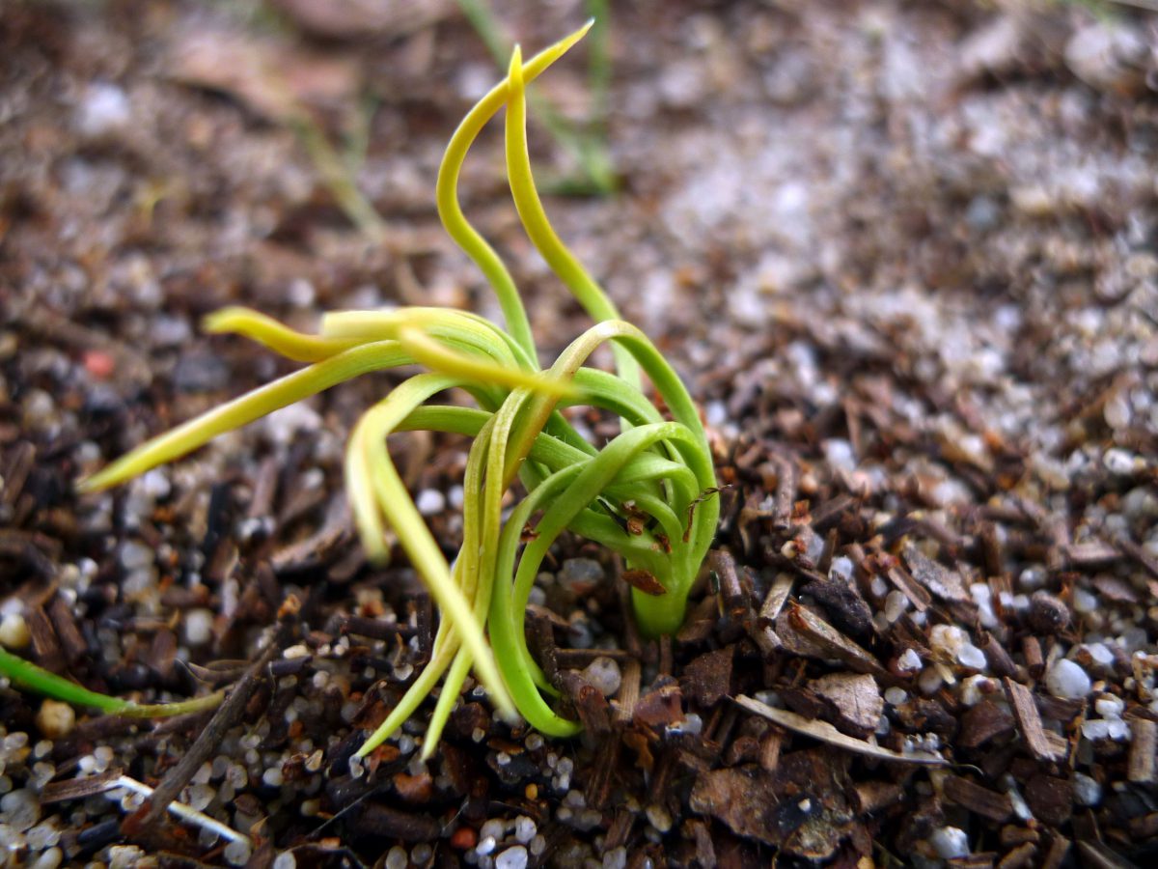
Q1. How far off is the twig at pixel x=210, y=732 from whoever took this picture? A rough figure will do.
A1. 7 centimetres

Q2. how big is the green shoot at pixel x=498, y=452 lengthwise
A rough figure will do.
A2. 4 centimetres

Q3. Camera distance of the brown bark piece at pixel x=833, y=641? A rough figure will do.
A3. 7 centimetres

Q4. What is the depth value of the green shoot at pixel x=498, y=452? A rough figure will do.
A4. 6 centimetres

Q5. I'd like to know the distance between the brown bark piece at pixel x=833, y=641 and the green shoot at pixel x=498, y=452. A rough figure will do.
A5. 2 centimetres

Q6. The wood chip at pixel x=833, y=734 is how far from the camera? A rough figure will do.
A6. 6 centimetres

